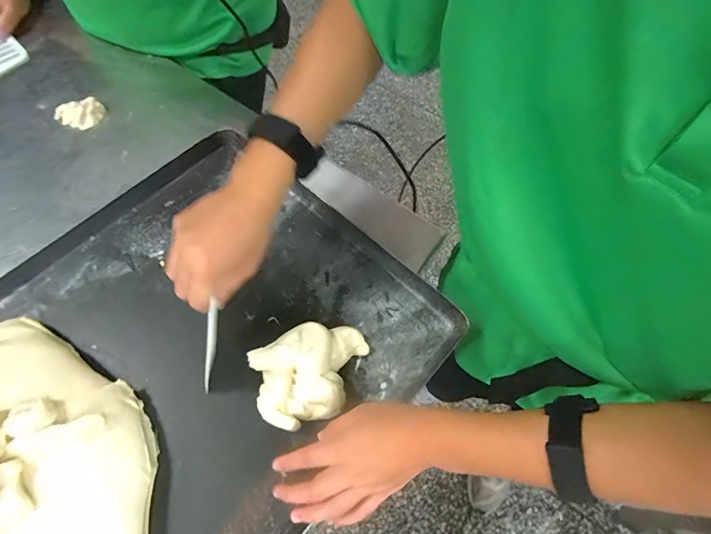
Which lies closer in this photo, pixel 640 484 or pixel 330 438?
pixel 640 484

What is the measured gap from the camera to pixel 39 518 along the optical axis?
32.1 cm

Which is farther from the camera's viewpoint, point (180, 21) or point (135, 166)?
point (180, 21)

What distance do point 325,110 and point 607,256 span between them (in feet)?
0.779

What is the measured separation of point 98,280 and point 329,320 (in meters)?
0.258

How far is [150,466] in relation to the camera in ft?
1.217

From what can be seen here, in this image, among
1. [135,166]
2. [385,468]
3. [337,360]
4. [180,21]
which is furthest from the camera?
[180,21]

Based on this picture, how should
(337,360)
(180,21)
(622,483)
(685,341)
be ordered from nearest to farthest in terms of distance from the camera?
(685,341) < (622,483) < (337,360) < (180,21)

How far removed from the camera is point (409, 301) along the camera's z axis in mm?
469

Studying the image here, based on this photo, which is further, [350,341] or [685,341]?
[350,341]

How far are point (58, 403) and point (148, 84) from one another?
1.480 feet

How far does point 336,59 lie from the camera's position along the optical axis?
1.117 feet

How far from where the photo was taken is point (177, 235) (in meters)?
0.340

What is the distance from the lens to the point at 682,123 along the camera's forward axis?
18.2 cm

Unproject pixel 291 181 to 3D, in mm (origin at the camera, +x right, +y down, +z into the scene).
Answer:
(-53, -71, 348)

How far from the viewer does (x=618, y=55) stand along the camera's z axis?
0.189m

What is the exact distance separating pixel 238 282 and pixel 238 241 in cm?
4.2

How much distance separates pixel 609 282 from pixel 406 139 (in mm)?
1400

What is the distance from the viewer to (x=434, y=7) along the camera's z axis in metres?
0.279

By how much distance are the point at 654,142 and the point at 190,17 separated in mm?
603

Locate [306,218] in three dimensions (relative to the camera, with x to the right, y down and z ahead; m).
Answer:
(-0.059, -0.058, 0.503)

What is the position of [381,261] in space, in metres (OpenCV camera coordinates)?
(0.029, -0.006, 0.487)

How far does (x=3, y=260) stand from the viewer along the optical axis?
471 millimetres
